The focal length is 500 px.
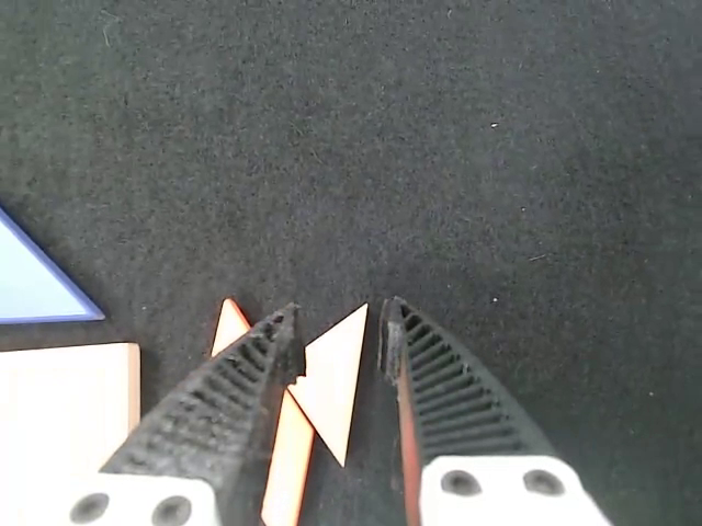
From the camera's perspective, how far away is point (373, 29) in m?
0.181

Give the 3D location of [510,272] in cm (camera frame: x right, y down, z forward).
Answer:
(5.3, 0.5, 16.0)

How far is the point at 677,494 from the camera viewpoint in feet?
0.475

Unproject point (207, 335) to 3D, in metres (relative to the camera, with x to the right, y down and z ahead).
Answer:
(-0.044, 0.026, 0.159)

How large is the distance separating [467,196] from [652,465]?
97 mm

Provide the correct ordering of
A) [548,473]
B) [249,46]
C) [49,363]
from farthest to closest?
[249,46] > [49,363] > [548,473]

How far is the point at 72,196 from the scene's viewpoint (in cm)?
17.1

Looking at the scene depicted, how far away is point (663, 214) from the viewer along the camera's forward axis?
16.3 centimetres

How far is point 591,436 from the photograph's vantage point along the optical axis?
0.149m

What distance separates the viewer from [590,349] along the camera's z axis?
0.154m

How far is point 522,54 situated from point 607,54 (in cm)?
2.9

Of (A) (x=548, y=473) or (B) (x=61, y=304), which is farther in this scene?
(B) (x=61, y=304)

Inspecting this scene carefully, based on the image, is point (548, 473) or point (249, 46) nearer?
point (548, 473)

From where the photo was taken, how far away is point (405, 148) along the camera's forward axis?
0.171m

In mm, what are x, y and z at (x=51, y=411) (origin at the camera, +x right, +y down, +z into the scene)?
(-91, 48, 154)

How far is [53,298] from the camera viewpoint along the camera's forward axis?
15.7 cm

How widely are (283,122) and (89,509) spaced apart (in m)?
0.133

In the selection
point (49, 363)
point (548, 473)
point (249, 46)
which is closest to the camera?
point (548, 473)

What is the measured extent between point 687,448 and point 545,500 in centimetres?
10.6

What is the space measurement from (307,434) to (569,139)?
128 mm

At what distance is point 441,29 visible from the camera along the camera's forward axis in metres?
0.180

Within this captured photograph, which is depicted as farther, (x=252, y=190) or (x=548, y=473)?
(x=252, y=190)

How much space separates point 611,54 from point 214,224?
0.493 feet
